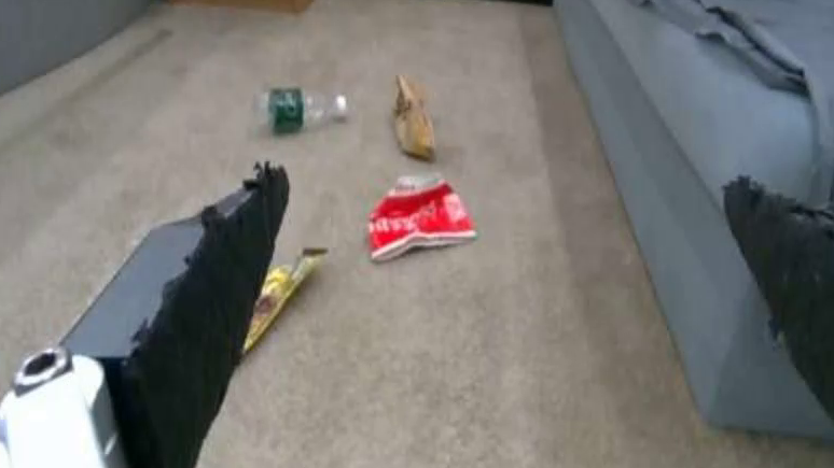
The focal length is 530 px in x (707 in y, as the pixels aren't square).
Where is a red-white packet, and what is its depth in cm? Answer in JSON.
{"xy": [422, 212], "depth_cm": 82.7}
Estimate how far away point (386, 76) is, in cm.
128.7
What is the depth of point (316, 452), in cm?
54.1
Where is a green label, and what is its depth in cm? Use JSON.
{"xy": [286, 99], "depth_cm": 100.7}
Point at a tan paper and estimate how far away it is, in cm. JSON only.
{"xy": [415, 131], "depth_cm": 99.8}
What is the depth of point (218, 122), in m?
1.044
